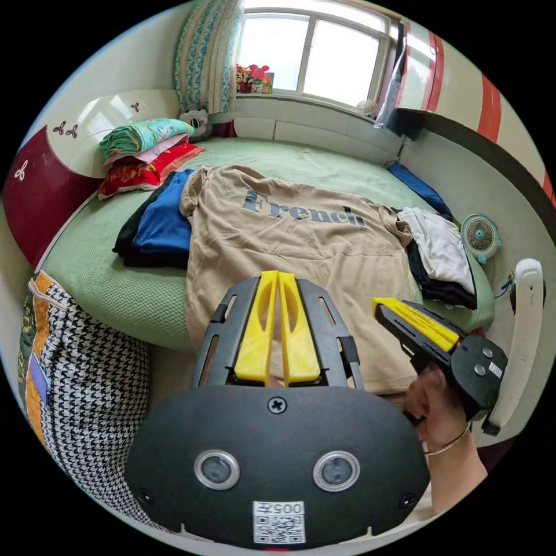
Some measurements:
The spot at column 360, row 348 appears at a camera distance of 24 cm.
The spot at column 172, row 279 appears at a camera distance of 28 cm.
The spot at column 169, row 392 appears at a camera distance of 47 cm.
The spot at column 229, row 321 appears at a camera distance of 8 cm.
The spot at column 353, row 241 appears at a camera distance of 39 cm.
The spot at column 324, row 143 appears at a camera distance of 117 cm.
